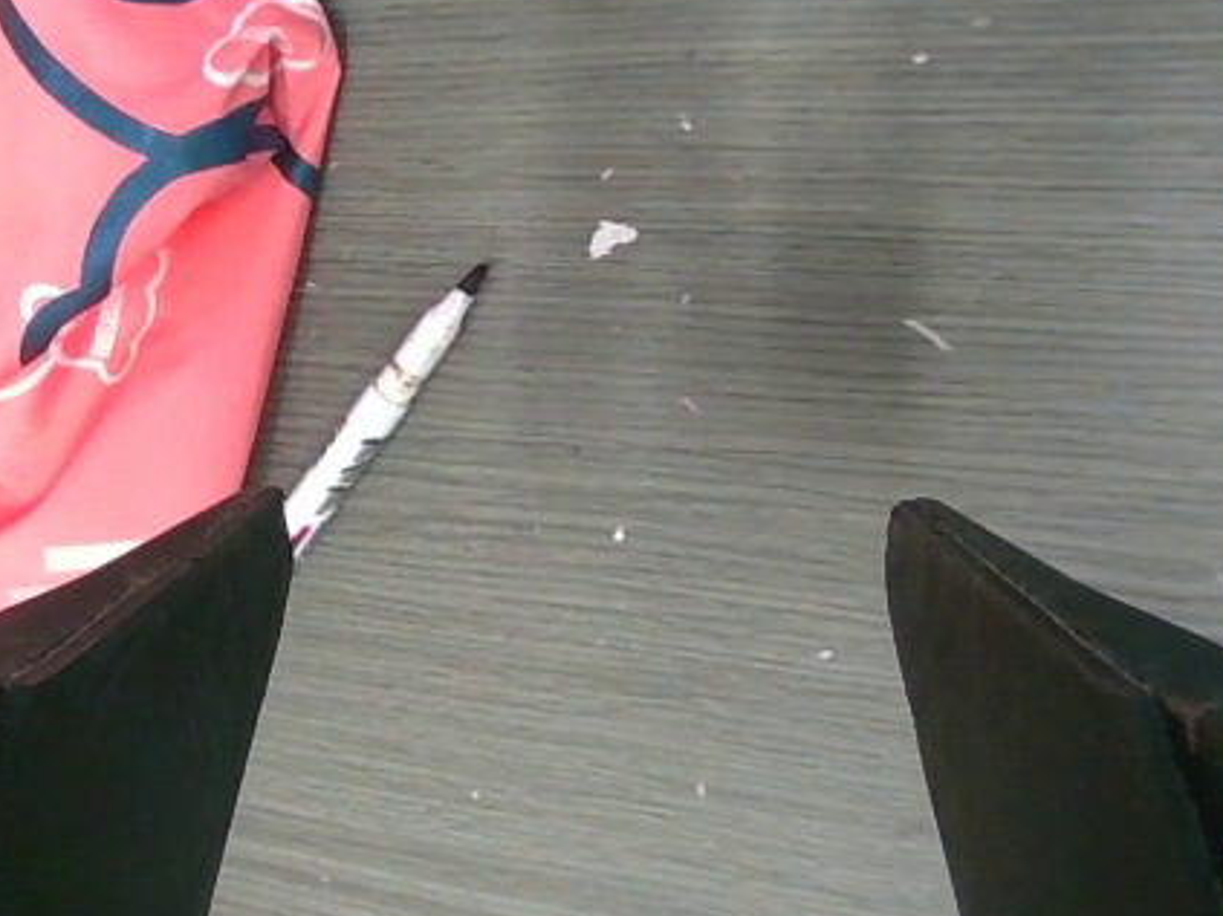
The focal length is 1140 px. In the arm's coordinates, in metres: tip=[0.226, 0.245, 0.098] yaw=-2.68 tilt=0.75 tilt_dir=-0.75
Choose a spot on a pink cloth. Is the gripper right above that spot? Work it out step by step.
Pink cloth: at (15, 67)
Spot straight below the gripper: (721, 399)
Offset right in the picture ≈ -0.130 m
Offset up in the picture ≈ 0.066 m
Picture right, in the arm's axes = (cos(yaw), sin(yaw)) = (cos(-2.68), sin(-2.68)) = (-0.895, -0.445)
Picture up, in the arm's axes = (-sin(yaw), cos(yaw)) = (0.445, -0.895)
Move = offset right · picture right + offset up · picture up = -0.130 · (-0.895, -0.445) + 0.066 · (0.445, -0.895) = (0.146, -0.001) m
New position = tip + move = (0.226, 0.245) + (0.146, -0.001) = (0.372, 0.244) m
Length of the move = √(0.146² + (-0.001)²) = 0.146 m
Lined up (within 0.02 m)? 0.146 ≥ 0.02, so no
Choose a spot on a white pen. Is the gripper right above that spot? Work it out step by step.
White pen: at (380, 408)
Spot straight below the gripper: (721, 399)
Offset right in the picture ≈ -0.073 m
Offset up in the picture ≈ -0.005 m
Picture right, in the arm's axes = (cos(yaw), sin(yaw)) = (cos(-2.68), sin(-2.68)) = (-0.895, -0.445)
Picture up, in the arm's axes = (-sin(yaw), cos(yaw)) = (0.445, -0.895)
Move = offset right · picture right + offset up · picture up = -0.073 · (-0.895, -0.445) + (-0.005) · (0.445, -0.895) = (0.063, 0.037) m
New position = tip + move = (0.226, 0.245) + (0.063, 0.037) = (0.289, 0.282) m
Length of the move = √(0.063² + 0.037²) = 0.073 m
Lined up (within 0.02 m)? 0.073 ≥ 0.02, so no
